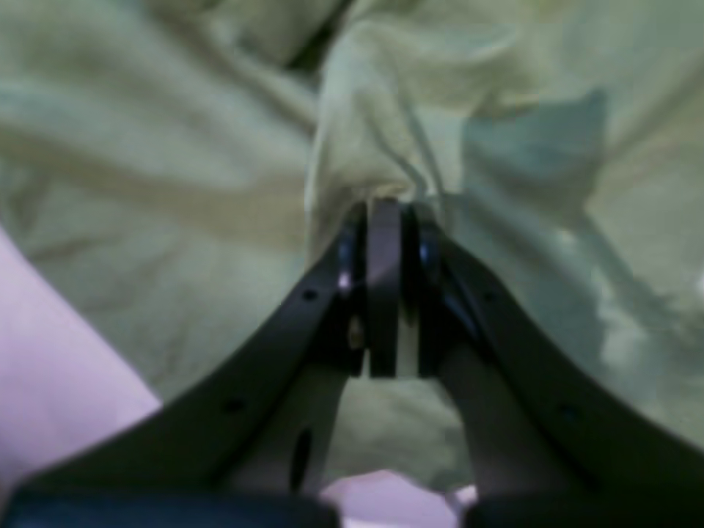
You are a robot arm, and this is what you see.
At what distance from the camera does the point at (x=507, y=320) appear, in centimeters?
About 7.2 centimeters.
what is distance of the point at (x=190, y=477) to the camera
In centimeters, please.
About 4.9 centimeters.
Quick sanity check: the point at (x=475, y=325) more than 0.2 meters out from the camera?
No.
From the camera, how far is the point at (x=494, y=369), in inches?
About 2.5 inches.
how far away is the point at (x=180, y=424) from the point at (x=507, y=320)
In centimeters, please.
About 5.5 centimeters.
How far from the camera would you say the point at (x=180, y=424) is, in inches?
About 2.2 inches.
